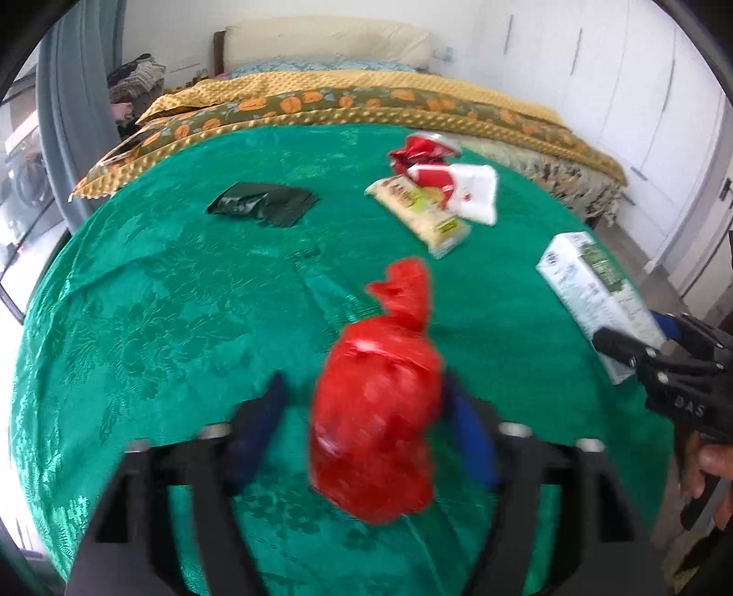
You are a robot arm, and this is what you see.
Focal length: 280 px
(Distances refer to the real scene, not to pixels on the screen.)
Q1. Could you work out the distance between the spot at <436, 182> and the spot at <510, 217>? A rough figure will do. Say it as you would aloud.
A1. Nine centimetres

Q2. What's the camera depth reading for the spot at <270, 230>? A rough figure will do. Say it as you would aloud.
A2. Twenty centimetres

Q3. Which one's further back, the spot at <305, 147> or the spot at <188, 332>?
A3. The spot at <305, 147>

